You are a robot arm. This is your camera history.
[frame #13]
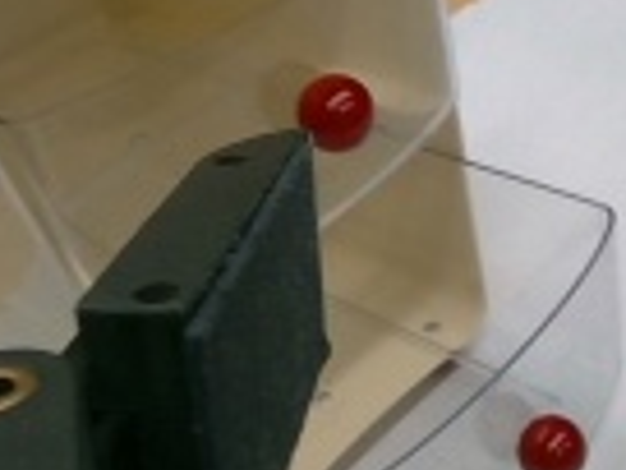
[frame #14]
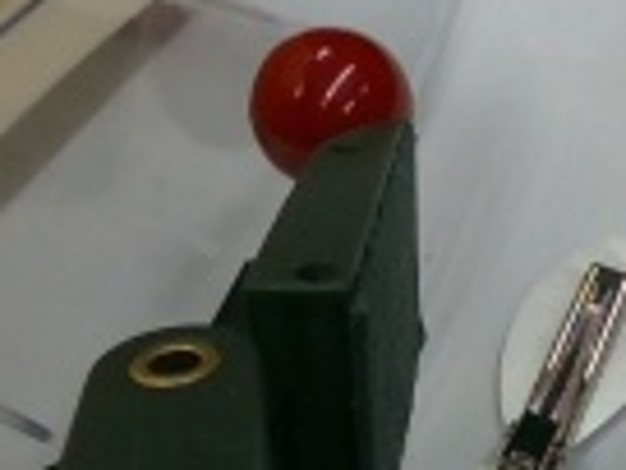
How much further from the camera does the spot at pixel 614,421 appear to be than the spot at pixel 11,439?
0.029 m
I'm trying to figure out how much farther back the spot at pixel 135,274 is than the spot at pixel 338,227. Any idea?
0.035 m
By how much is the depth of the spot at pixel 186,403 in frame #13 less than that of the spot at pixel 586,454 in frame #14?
0.057 m
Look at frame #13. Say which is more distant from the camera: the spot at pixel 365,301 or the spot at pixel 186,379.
the spot at pixel 365,301
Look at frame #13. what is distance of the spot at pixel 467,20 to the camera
0.558 m
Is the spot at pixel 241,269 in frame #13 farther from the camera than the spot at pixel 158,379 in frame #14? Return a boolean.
true
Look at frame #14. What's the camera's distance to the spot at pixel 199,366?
0.067 m
